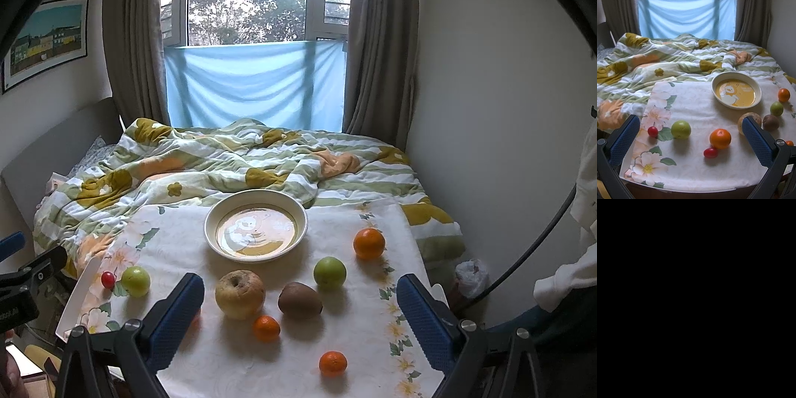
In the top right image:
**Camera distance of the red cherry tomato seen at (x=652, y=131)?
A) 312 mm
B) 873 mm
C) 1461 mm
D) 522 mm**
A

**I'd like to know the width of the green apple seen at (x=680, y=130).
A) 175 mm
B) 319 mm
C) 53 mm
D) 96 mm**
C

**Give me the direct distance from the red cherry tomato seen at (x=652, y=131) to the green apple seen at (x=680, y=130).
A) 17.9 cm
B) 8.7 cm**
B

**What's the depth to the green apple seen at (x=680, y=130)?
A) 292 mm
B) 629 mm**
A

